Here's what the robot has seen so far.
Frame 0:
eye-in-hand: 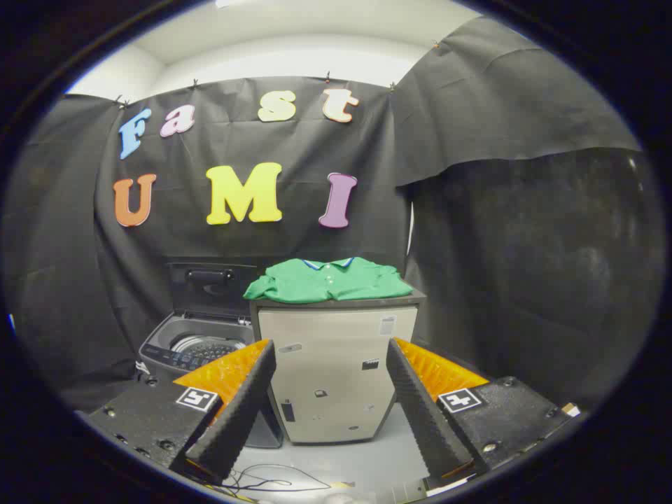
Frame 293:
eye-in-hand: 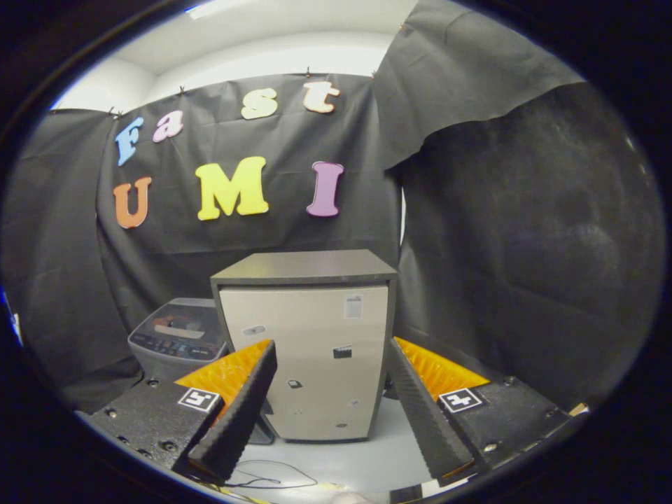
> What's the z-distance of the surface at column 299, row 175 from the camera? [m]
0.711 m
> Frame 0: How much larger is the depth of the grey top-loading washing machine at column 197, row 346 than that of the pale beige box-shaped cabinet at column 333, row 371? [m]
0.213 m
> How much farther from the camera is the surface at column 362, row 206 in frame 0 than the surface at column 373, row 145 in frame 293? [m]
0.347 m
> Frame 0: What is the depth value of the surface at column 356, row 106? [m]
0.974 m
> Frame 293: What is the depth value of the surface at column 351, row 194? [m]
0.758 m
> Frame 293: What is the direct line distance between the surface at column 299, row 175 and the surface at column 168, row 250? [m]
0.564 m
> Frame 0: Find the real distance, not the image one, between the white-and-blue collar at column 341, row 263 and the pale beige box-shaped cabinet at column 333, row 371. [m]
0.335 m
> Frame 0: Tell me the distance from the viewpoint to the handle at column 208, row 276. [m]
0.709 m
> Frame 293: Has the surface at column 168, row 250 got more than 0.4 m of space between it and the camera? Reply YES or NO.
YES
